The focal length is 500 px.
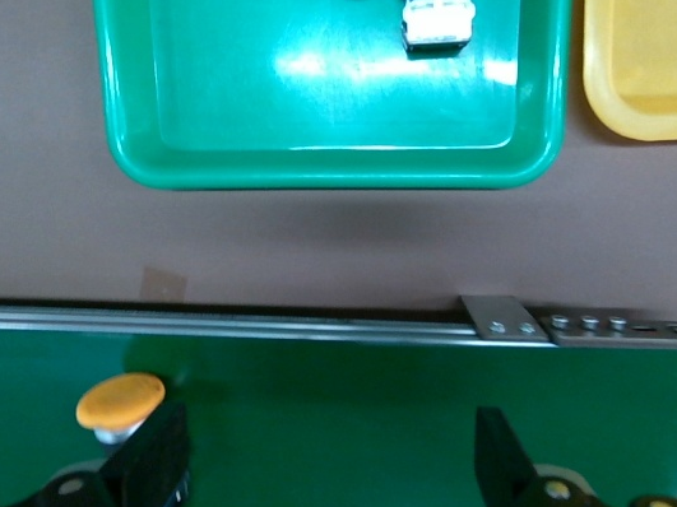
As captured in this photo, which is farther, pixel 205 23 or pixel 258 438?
pixel 205 23

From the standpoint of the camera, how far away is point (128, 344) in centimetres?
25.9

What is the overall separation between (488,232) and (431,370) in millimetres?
98

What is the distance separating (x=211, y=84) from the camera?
29.4 cm

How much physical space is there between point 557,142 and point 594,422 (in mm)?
146

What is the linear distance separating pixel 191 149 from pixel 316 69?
0.090 meters

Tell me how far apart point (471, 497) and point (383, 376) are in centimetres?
8.2

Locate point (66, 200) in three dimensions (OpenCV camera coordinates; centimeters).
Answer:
(-17.3, -3.4, 32.2)

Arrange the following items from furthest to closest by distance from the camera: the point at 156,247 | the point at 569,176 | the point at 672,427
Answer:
the point at 156,247 → the point at 569,176 → the point at 672,427

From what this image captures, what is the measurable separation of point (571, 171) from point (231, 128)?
20.4 centimetres

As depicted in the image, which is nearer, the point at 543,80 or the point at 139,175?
the point at 543,80

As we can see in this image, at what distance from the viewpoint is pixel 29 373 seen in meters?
0.269

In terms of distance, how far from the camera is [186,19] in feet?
0.942

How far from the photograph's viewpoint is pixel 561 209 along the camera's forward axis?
0.287m

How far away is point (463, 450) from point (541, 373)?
0.056 metres

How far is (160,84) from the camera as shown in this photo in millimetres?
297

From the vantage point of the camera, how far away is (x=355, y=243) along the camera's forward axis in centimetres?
30.7

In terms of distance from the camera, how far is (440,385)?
24.5cm

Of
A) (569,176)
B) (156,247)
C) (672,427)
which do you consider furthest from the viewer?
(156,247)

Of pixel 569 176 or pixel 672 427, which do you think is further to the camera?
pixel 569 176

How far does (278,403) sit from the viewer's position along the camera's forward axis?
0.257m

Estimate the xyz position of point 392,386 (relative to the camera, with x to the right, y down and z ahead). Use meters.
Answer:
(0.027, 0.067, 0.248)

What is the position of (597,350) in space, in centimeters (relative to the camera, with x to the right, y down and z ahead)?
(12.6, 4.8, 23.3)
